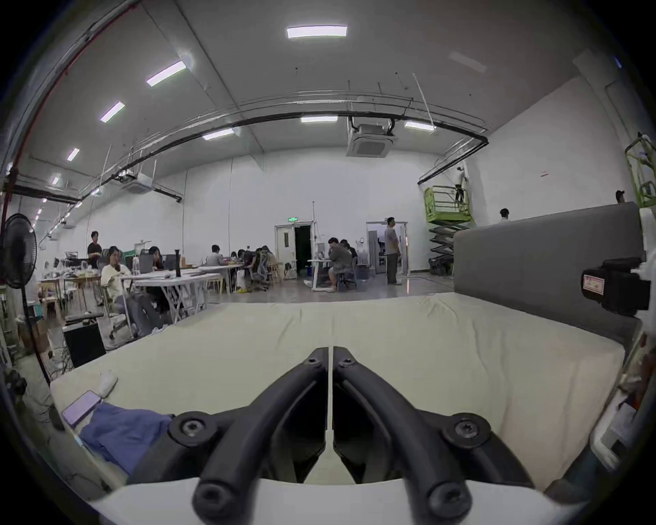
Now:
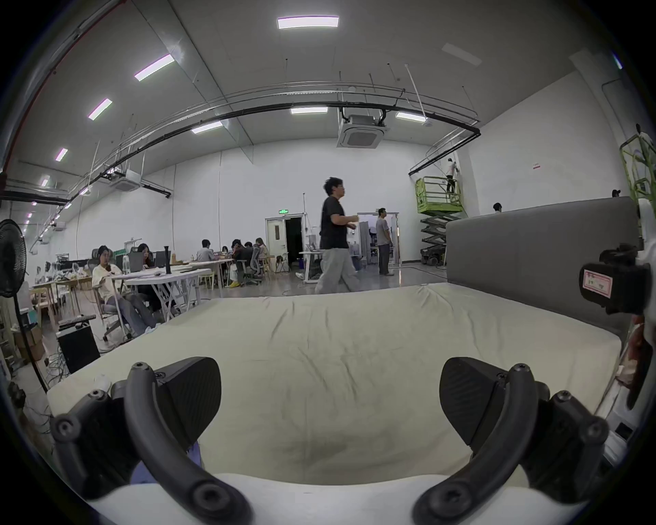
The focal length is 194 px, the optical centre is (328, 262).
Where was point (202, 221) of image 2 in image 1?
[212, 226]
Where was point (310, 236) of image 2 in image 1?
[319, 244]
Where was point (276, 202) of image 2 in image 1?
[286, 210]
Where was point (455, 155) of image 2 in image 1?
[464, 163]
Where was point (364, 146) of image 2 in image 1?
[373, 155]
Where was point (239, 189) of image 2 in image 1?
[249, 195]
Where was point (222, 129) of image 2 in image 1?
[234, 136]
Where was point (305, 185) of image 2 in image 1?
[315, 194]
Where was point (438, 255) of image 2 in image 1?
[447, 265]
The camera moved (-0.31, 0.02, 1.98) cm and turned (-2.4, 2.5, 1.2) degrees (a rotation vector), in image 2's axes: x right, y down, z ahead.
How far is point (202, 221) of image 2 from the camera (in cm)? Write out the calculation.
In image 1: (212, 226)
Lens distortion: too large to triangulate
Depth by eye ≈ 678.1 cm
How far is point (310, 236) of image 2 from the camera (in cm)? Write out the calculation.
In image 1: (319, 244)
Lens distortion: small
With the camera's turn undone = (319, 244) rotated by (2.4, -2.5, -1.2) degrees = (310, 236)
Parallax in x = 310 − 310 = 0 px, too small to triangulate
Depth by eye ≈ 699.1 cm
